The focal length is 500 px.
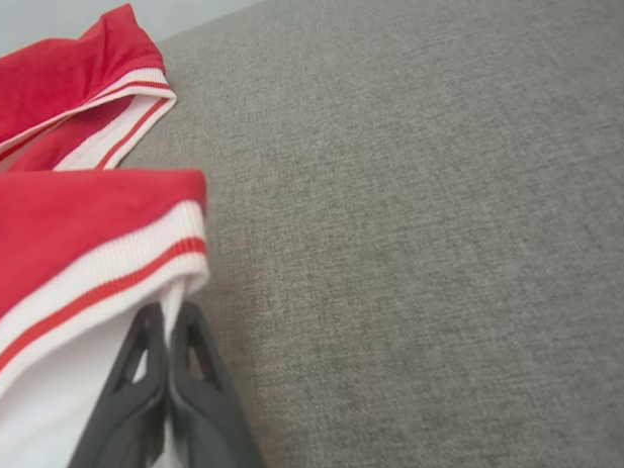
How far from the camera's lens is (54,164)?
0.704 ft

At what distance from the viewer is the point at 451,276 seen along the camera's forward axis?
139 mm

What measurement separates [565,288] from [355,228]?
0.177 ft

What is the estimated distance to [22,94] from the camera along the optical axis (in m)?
0.224

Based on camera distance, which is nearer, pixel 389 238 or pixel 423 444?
pixel 423 444

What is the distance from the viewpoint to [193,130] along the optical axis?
214 millimetres

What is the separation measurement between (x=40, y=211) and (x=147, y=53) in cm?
11.9

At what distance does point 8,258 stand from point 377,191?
0.387 ft

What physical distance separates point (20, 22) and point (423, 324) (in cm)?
51.6

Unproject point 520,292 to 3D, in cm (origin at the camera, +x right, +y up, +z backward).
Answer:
(4.9, -1.5, -13.3)

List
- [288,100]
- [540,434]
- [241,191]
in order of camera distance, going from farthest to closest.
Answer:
[288,100], [241,191], [540,434]

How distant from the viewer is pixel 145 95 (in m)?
0.232

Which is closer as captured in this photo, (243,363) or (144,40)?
(243,363)

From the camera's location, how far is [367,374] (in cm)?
12.2

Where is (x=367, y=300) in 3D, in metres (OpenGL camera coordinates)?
(0.014, -0.018, -0.137)

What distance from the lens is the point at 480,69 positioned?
20.2 centimetres

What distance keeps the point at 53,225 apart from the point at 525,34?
18.2cm

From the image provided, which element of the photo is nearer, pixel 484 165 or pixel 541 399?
pixel 541 399

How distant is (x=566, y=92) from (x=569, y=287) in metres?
0.078

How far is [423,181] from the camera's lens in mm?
165

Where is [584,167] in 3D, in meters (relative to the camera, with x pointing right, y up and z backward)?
(0.072, 0.017, -0.158)

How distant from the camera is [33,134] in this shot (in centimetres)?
22.0

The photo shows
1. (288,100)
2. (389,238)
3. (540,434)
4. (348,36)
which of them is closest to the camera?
(540,434)
